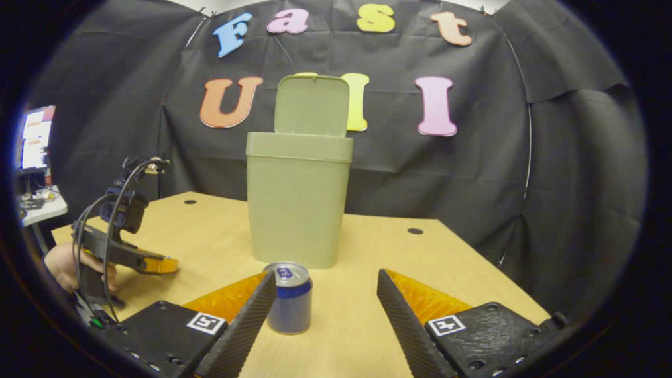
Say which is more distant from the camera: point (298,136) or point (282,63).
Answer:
point (282,63)
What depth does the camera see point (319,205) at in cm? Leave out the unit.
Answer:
38.2
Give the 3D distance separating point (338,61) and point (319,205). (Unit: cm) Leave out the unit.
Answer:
80.8
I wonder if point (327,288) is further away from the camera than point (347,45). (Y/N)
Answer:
N
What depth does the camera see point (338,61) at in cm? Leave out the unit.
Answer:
80.0
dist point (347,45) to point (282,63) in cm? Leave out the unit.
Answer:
32.7
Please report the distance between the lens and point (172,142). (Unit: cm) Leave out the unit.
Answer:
85.3
